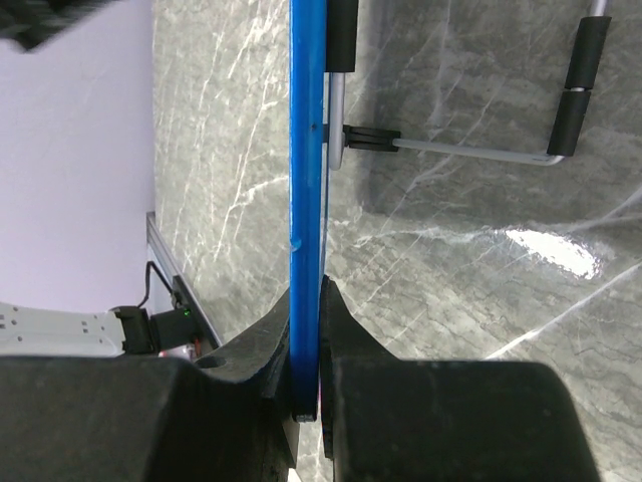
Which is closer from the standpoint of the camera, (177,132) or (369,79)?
(369,79)

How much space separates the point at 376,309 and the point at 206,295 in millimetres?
392

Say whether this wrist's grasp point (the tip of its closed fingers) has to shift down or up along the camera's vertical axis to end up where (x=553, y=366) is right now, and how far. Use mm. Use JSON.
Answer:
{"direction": "down", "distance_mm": 44}

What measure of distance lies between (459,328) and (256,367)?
0.19 metres

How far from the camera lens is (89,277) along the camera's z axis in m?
0.83

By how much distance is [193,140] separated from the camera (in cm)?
54.8

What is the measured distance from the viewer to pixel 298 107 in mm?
71

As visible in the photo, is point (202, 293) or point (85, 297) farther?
point (85, 297)

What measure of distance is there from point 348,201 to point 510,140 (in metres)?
0.13

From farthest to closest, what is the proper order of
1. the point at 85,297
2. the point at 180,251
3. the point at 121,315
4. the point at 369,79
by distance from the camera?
1. the point at 85,297
2. the point at 180,251
3. the point at 121,315
4. the point at 369,79

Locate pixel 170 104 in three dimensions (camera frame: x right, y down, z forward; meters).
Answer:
(-0.247, -0.208, 0.610)

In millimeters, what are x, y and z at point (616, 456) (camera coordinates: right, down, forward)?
(128, 97, 174)

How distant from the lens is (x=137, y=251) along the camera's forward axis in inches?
34.03

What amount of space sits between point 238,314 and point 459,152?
1.254ft

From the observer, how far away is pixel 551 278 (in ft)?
0.61

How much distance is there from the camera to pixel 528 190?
188 mm

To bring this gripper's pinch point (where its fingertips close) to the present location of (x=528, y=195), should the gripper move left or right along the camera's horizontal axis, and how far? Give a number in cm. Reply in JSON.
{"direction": "right", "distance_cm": 10.1}

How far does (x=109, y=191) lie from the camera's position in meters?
0.76

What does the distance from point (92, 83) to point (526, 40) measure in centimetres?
69.2

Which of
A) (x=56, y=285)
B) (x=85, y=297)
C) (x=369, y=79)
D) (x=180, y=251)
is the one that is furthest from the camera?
(x=85, y=297)

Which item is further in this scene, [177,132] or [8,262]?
[8,262]

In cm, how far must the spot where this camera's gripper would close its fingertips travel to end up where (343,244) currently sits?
16.2

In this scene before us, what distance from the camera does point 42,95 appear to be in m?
0.62

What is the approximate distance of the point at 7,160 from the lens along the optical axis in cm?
63.9

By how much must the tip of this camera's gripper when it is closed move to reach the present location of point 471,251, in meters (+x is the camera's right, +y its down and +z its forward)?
(0.085, -0.012, 0.069)

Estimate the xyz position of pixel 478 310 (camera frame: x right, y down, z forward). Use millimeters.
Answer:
(84, 40, 220)

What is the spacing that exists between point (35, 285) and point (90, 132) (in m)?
0.34
